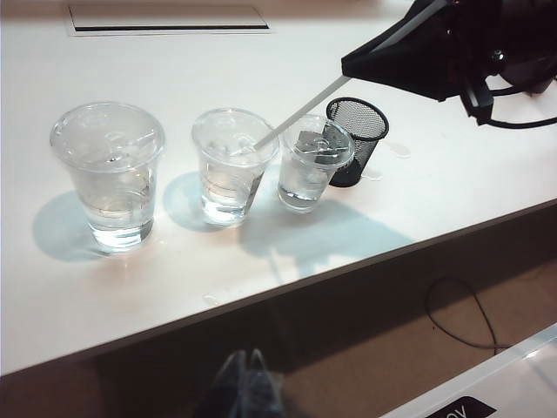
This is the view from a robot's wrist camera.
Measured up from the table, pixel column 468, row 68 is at 28 cm.
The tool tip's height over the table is 32 cm.
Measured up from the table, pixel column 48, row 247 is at 0 cm.
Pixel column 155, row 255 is 0 cm above the table.
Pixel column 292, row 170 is 7 cm above the table.
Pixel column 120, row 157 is 14 cm above the table.
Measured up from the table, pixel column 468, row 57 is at 29 cm.
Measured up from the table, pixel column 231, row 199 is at 6 cm.
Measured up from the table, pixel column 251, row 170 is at 11 cm.
